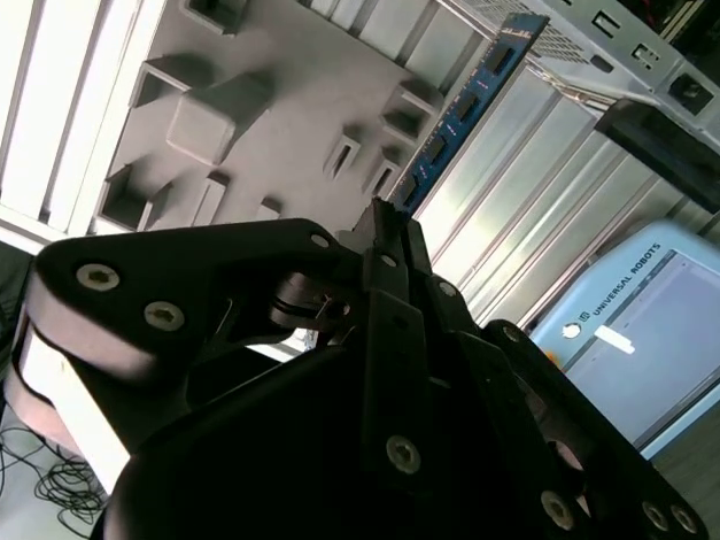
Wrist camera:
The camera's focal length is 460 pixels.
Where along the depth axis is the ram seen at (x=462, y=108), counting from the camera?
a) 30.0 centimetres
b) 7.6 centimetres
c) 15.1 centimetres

c

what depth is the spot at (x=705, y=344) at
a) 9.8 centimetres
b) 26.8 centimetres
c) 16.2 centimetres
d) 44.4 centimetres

d

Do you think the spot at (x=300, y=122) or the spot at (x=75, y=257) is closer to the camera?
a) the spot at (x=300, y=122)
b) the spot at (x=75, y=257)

b

